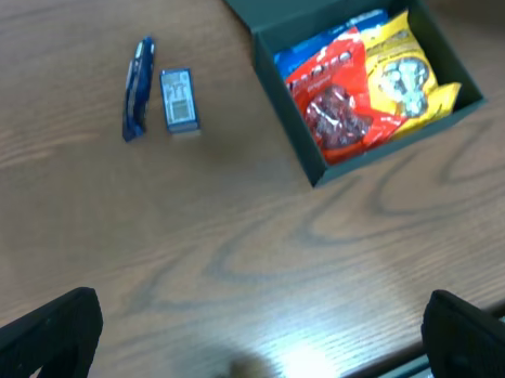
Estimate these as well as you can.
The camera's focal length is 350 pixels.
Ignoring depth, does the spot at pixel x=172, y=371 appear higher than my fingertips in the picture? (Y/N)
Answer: N
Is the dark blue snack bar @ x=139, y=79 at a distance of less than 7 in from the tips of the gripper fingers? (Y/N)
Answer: N
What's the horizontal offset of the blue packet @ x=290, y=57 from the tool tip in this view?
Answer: 40 mm to the right
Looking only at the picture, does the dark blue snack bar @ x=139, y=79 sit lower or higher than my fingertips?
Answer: higher
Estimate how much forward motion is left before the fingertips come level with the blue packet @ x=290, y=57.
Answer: 383 mm
